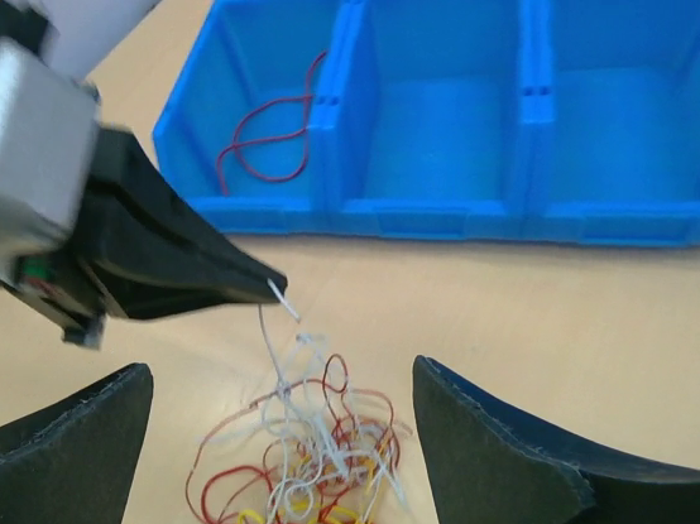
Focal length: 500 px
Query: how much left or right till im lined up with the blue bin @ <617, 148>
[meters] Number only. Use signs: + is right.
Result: 0.289
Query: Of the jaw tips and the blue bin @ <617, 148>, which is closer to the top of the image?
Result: the blue bin @ <617, 148>
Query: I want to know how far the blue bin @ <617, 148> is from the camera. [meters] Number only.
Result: 0.436
